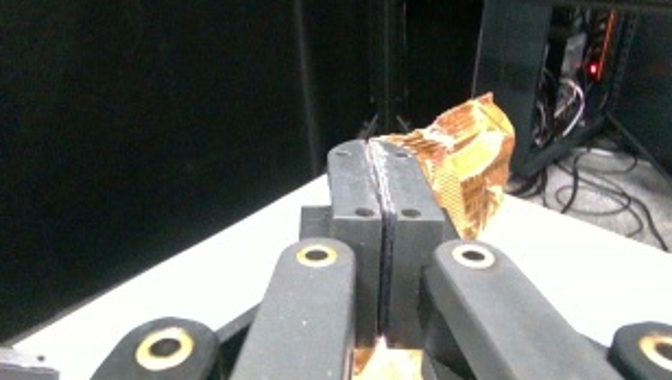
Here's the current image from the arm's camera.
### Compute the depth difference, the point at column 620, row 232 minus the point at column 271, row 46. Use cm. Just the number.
20.1

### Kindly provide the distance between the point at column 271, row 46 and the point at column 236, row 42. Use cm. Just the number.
11.5

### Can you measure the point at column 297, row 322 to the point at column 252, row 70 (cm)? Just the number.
123.9

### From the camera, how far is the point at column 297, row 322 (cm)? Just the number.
6.0

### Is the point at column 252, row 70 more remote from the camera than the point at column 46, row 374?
yep

